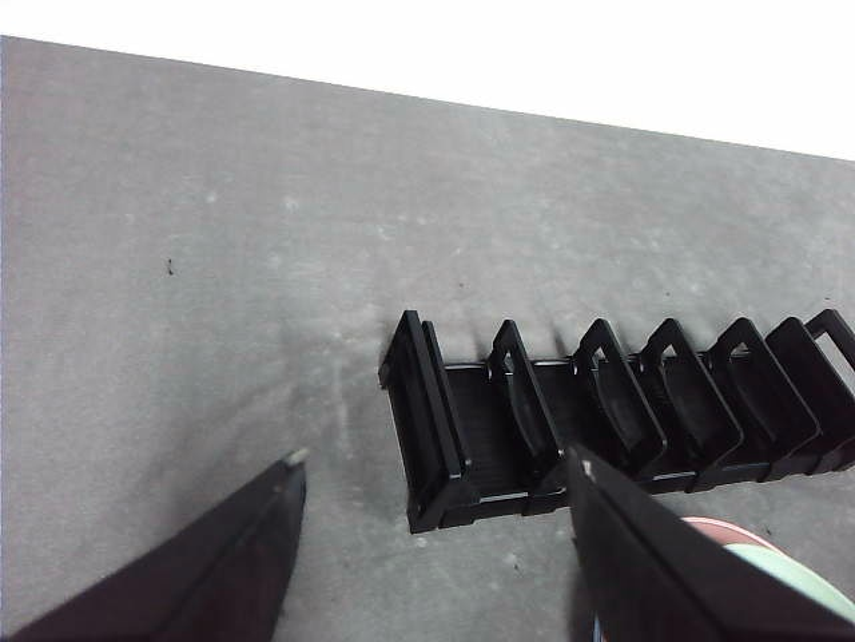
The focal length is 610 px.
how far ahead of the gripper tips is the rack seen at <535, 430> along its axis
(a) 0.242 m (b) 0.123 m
(a)
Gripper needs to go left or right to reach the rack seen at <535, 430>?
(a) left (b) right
(b)
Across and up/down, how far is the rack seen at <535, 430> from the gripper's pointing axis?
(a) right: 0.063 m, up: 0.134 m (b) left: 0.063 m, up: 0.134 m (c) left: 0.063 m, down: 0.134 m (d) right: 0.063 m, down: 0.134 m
(d)
